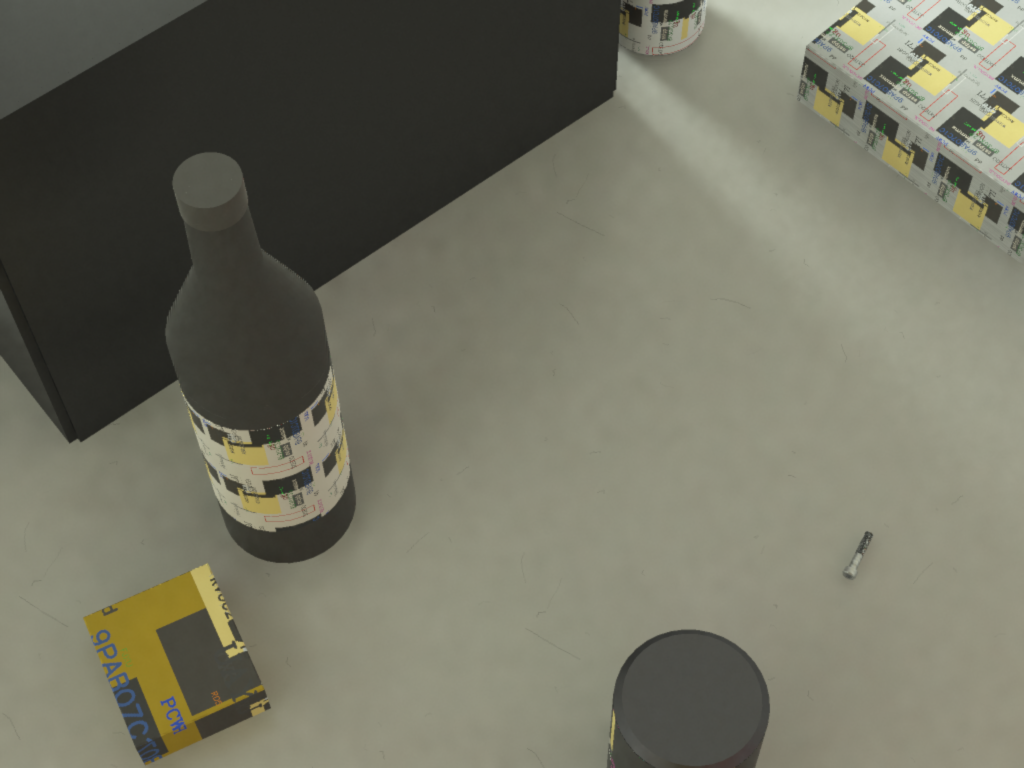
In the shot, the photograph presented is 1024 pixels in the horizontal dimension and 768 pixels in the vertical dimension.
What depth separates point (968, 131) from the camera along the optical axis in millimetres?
1115

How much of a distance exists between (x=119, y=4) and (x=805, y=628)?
484 millimetres

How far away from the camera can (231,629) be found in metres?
0.98

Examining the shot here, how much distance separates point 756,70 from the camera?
1.21 meters

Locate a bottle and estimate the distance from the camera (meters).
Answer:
[257,376], 0.868 meters

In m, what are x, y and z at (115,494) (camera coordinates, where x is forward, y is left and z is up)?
(1.055, 0.226, -0.063)

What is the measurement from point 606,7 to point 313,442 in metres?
0.35

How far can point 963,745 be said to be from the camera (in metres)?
0.97

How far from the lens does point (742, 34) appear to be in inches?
48.28

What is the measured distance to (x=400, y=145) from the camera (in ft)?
3.53

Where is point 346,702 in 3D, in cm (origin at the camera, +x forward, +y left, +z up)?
(98.9, 8.8, -17.0)

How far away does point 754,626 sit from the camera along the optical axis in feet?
3.31

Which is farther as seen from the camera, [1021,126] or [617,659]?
[1021,126]

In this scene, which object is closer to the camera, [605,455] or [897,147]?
[605,455]

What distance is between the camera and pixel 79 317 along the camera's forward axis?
38.94 inches

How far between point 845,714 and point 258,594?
1.066 ft

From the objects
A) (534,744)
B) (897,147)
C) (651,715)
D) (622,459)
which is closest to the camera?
(651,715)

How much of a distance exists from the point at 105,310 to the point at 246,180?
0.340 ft
